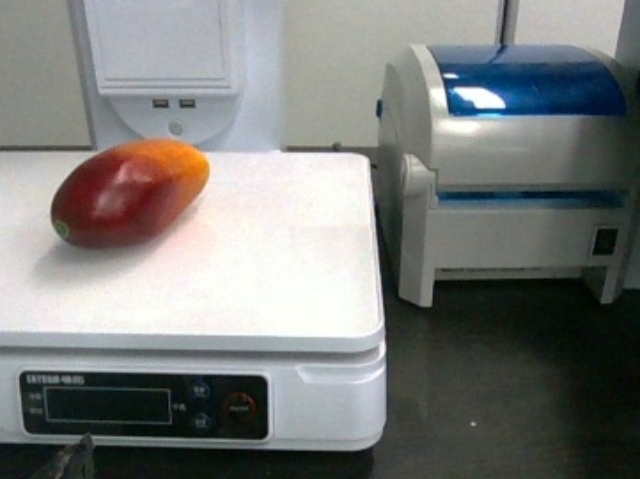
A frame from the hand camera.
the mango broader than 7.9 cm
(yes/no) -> no
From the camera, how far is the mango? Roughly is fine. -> 42 cm
